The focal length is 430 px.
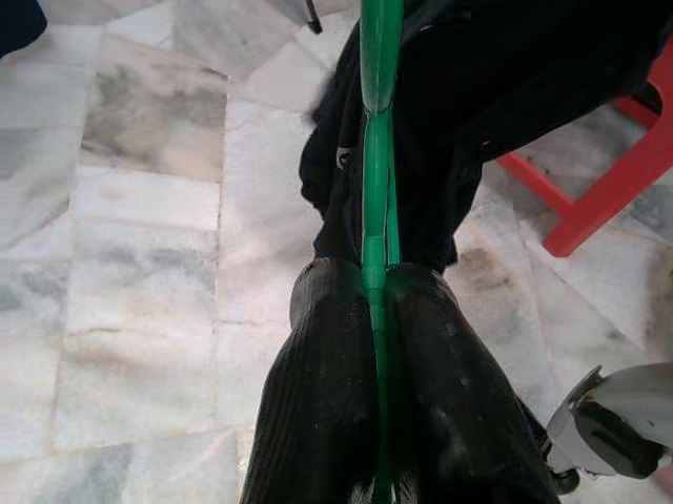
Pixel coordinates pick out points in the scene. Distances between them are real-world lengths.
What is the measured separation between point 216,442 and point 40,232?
0.518 metres

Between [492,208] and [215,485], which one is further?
[492,208]

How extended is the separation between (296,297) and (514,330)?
82.3 centimetres

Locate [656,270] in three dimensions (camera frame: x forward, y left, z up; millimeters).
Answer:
(881, -660, -39)

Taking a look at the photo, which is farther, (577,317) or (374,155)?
(577,317)

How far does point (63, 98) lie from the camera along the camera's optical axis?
0.911 m

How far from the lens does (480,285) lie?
0.858m

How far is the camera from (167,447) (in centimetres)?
69.0

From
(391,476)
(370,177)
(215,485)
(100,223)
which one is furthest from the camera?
(100,223)

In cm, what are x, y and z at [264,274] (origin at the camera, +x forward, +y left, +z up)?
(80.7, 14.4, -4.3)

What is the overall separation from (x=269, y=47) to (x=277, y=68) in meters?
0.065

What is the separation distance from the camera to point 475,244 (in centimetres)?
89.0

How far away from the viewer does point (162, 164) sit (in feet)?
2.855

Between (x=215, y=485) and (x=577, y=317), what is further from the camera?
(x=577, y=317)

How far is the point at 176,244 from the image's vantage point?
0.813 metres

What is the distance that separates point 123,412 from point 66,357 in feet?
0.461

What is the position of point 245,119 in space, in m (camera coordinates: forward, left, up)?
(0.923, 0.206, 0.289)

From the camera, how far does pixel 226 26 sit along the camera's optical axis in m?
1.009

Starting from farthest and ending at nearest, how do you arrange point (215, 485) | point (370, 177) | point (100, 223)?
point (100, 223)
point (215, 485)
point (370, 177)

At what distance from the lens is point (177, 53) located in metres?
0.971

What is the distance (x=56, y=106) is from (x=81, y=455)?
0.704m

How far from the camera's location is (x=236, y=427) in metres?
0.711

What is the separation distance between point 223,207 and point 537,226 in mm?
661
